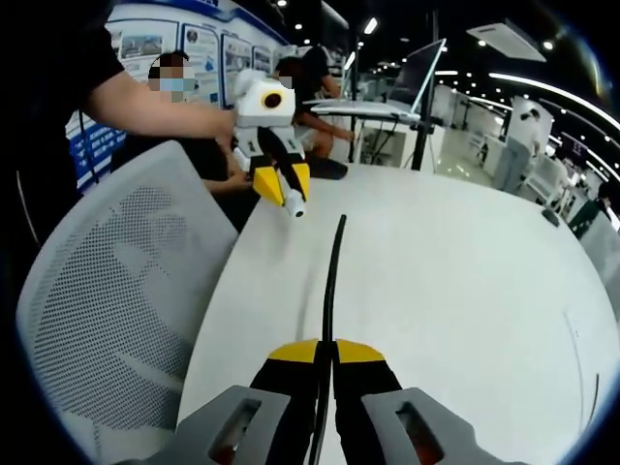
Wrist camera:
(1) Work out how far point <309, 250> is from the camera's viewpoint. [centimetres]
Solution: 26.0
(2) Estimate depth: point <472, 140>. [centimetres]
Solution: 301.4
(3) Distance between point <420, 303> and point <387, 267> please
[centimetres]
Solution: 6.1
